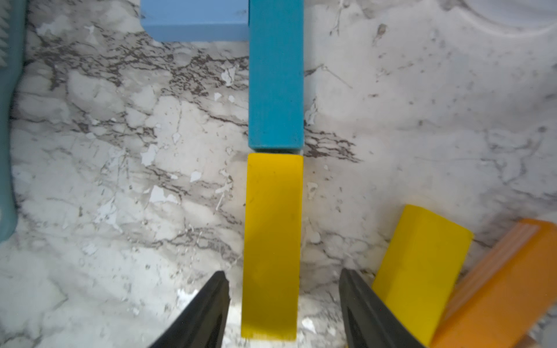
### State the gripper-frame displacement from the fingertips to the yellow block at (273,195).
Left: 0.4 cm, then up: 3.2 cm, then forward: 2.4 cm

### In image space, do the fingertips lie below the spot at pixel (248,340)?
No

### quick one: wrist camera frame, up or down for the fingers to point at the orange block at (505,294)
Down

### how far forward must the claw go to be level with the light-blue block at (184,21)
6.7 cm

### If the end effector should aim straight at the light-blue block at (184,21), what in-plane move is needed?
Left: 5.3 cm, then up: 11.0 cm

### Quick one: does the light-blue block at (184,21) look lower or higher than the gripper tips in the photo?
Higher

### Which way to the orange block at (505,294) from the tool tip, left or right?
Right

